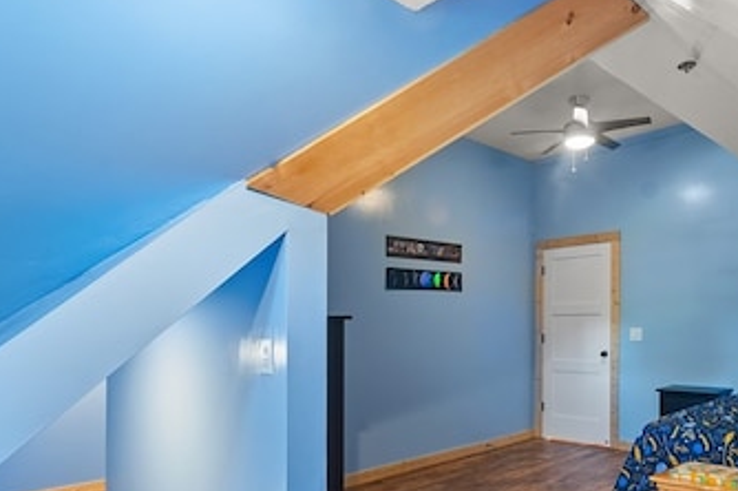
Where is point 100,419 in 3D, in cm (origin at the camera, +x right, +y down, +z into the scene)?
(-195, 134, 452)

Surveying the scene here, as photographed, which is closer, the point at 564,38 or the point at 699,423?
the point at 564,38

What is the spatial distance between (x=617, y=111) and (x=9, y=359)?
4.51m

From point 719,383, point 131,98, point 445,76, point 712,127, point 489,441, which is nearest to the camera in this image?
point 131,98

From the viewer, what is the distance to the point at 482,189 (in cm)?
559

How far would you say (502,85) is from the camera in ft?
7.64

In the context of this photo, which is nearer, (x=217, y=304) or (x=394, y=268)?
(x=217, y=304)

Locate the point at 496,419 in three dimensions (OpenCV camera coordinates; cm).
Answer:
(131, 179, 536)

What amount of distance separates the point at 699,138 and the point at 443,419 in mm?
3532

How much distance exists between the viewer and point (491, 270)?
5.58 m

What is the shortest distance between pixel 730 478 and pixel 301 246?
232cm

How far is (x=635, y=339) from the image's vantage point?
4.98 metres

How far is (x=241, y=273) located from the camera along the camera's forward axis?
2.40m

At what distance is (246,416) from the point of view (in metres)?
2.29

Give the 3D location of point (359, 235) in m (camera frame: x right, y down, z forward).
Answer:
(-0.03, -0.05, 4.67)

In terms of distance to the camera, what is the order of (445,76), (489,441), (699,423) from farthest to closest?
1. (489,441)
2. (699,423)
3. (445,76)

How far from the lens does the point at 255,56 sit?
1659 mm

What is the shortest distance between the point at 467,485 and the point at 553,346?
2.19 metres

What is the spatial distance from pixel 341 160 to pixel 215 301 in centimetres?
89

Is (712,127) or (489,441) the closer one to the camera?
(712,127)

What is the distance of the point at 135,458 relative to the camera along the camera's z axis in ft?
10.5

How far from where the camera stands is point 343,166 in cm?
220

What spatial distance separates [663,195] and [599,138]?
1.44 m
